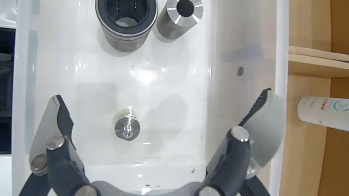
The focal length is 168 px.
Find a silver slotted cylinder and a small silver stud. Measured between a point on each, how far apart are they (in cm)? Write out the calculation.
Silver slotted cylinder: at (180, 15), depth ≈ 16.3 cm
Small silver stud: at (127, 128), depth ≈ 16.2 cm
Gap in the image plane ≈ 12.2 cm
Depth gap = 16.3 − 16.2 = 0.1 cm
Distance = √(gap in the image plane² + depth gap²) = √(12.2² + 0.1²) = 12.2 cm
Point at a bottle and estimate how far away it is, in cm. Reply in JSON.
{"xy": [335, 115], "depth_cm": 18.9}
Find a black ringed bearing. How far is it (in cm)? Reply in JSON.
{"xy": [126, 11], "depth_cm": 18.7}
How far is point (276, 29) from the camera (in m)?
0.131
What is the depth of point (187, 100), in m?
0.221
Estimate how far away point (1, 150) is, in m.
0.392
